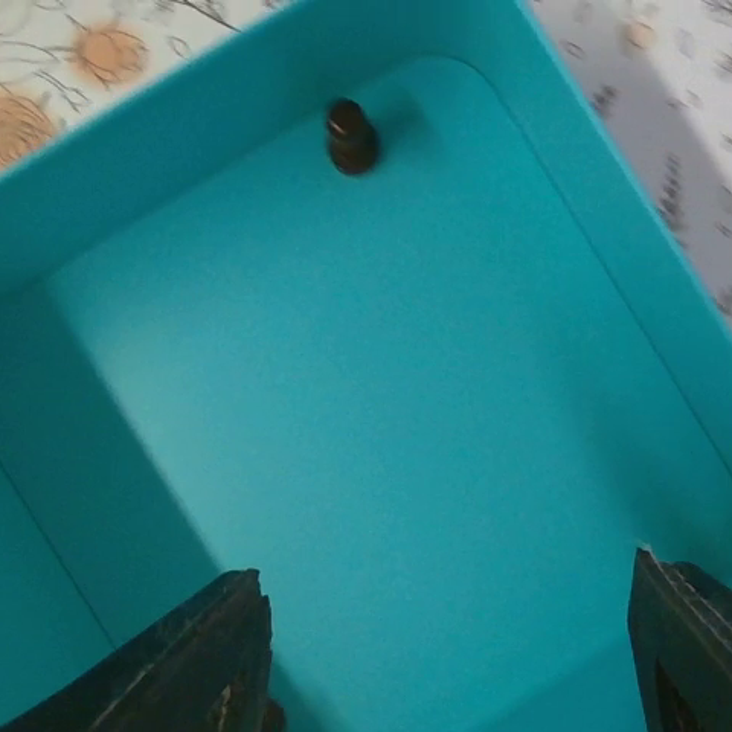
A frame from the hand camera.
### The teal tray at x=212, y=357 left of the gripper?
Options: No | Yes
Yes

### The dark brown pawn at x=351, y=133 left of the gripper?
Options: No | Yes
Yes

### State the up/down offset of the dark brown pawn at x=351, y=133 from the gripper's pointing line in the end effector's frame.
Options: 0.054 metres down | 0.054 metres up
0.054 metres up

### How far must the jaws travel forward to reach the level of the teal tray at x=212, y=357?
Options: 0.059 metres | 0.105 metres
0.105 metres

### Please report the distance between the lens and the dark brown pawn at x=351, y=133.
Options: 0.052 metres | 0.175 metres | 0.029 metres | 0.096 metres
0.175 metres

